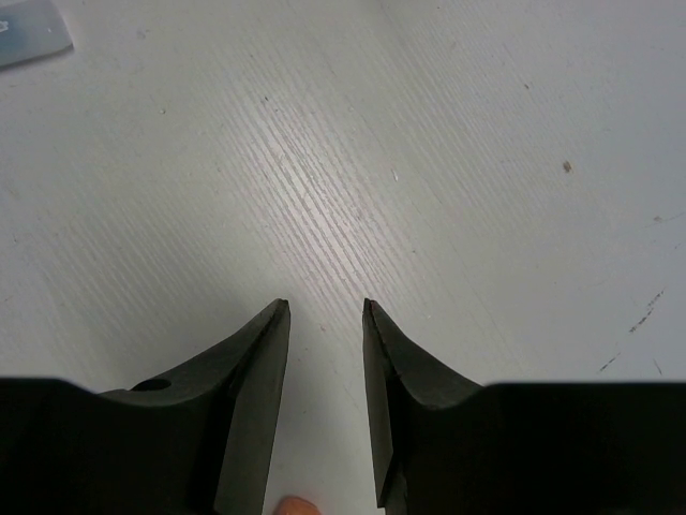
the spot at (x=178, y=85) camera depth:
9in.
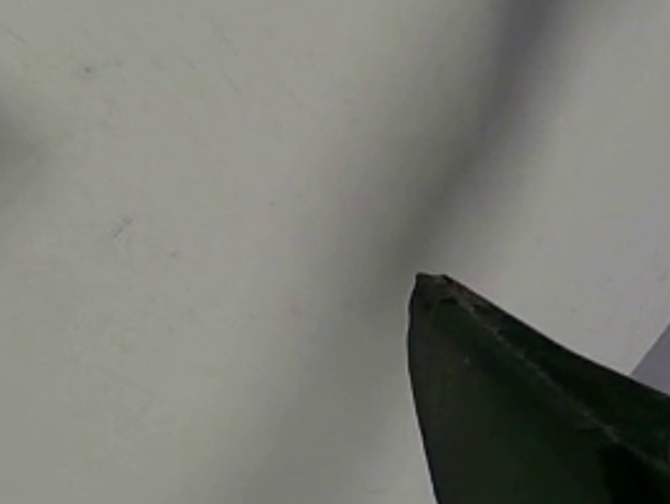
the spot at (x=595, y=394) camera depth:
4in.
